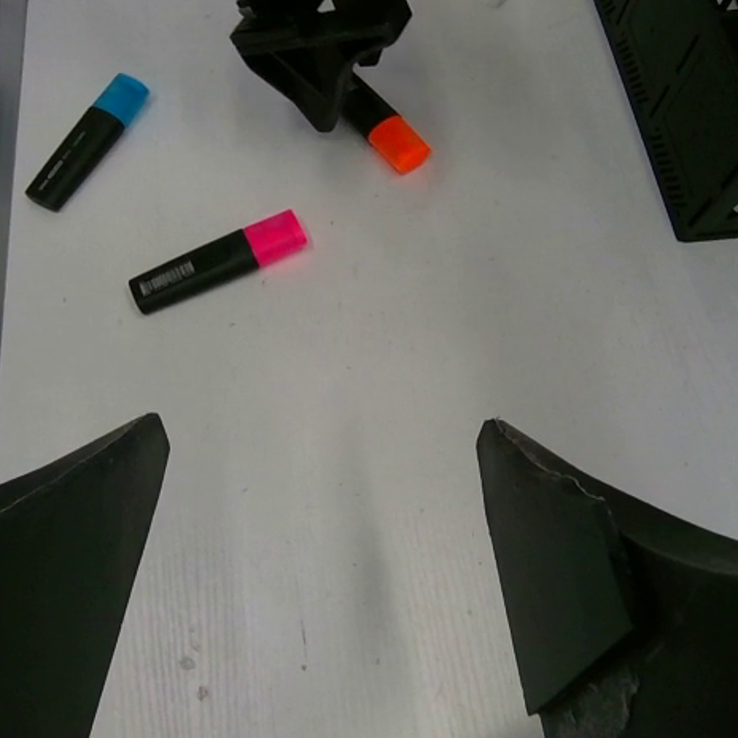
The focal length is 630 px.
Pushing the blue-capped highlighter at (104, 121) in a straight line until it touches the orange-capped highlighter at (369, 113): which way does the blue-capped highlighter at (104, 121) travel in the camera's view, right or left?
right

Looking from the camera, on which side of the pink-capped highlighter at (256, 245) would you find the blue cap at (126, 94), right or left?
left

To crop this photo so the pink-capped highlighter at (256, 245) is cut out but the blue-capped highlighter at (104, 121) stays in, which side should be trimmed: right or left?
right

If the blue cap at (126, 94) and the orange-capped highlighter at (369, 113) traded places in a tray, with the blue cap at (126, 94) moving to where the orange-capped highlighter at (369, 113) is, which way in the image would the blue cap at (126, 94) move, right or left?
right

Which of the pink-capped highlighter at (256, 245) or the orange-capped highlighter at (369, 113) leaves more empty space between itself and the top of the image?
the pink-capped highlighter

